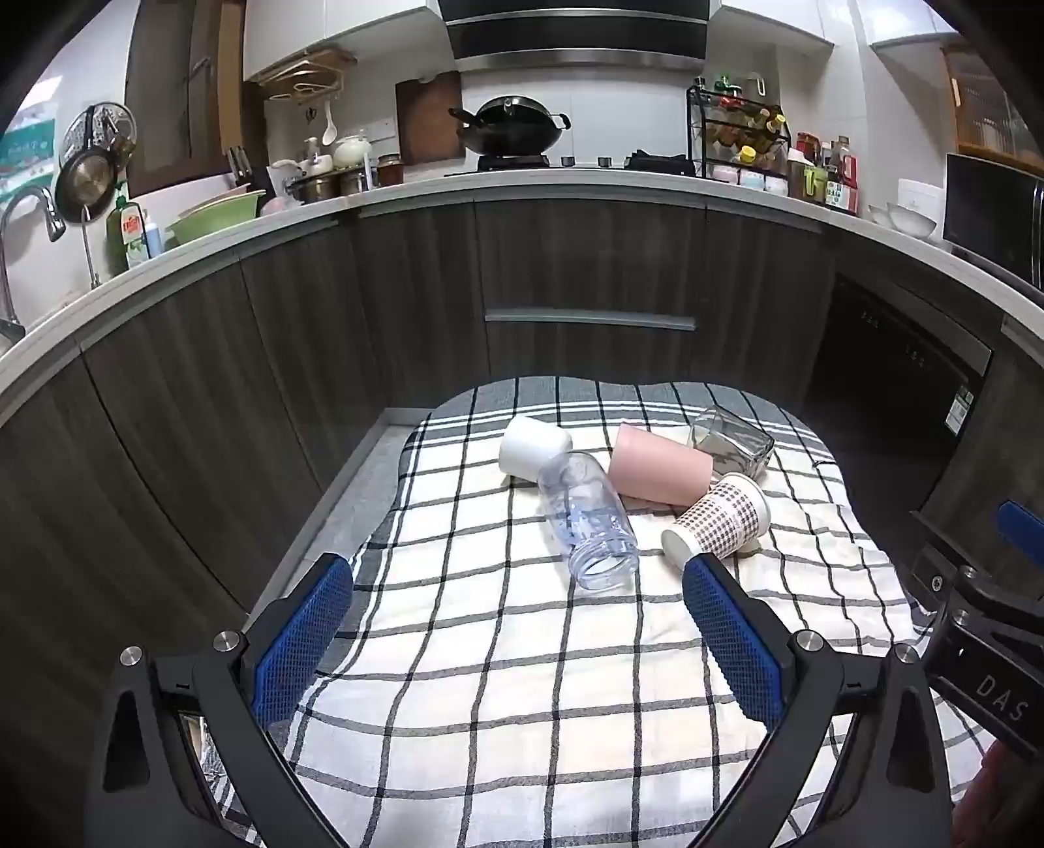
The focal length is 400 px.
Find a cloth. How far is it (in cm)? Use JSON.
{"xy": [480, 702], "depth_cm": 25.8}
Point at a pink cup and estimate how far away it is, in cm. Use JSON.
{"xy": [650, 466], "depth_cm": 38.5}
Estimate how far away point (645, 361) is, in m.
1.103
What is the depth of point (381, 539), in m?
0.395
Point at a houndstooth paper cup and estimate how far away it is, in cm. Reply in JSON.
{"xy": [730, 516], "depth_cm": 32.0}
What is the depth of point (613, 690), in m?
0.259
